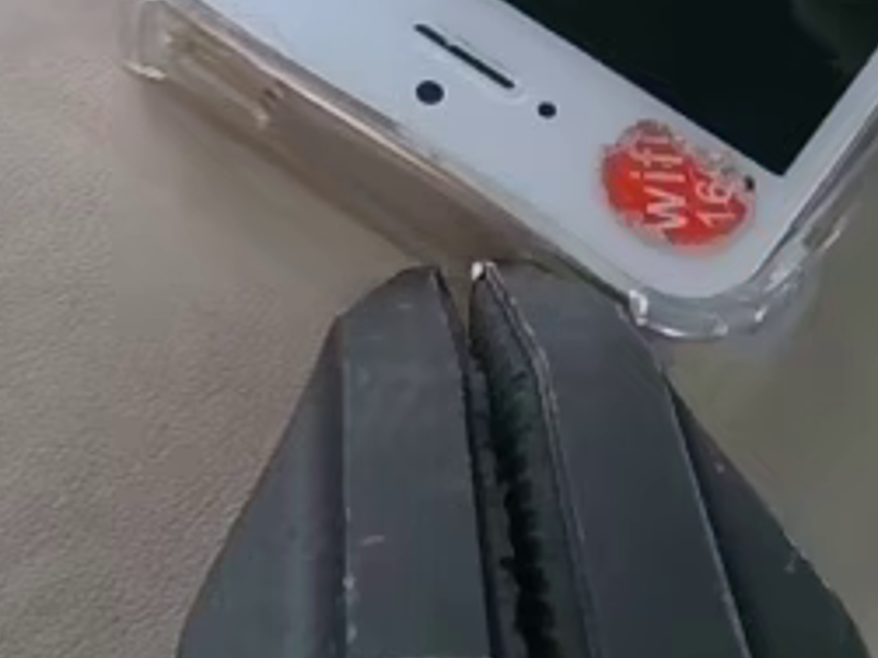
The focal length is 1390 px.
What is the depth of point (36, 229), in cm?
10.9
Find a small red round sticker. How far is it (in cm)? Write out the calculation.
Pixel: (680, 183)
Edges: (610, 148), (731, 237)
Size in pixels = sqrt((731 - 610)^2 + (237 - 148)^2) = 150 px
True size: about 1.1 cm
Depth = focal length * true size / size in pixels = 1390 * 1.1 / 150 = 10.2 cm
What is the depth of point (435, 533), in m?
0.066
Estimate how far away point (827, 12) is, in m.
0.115
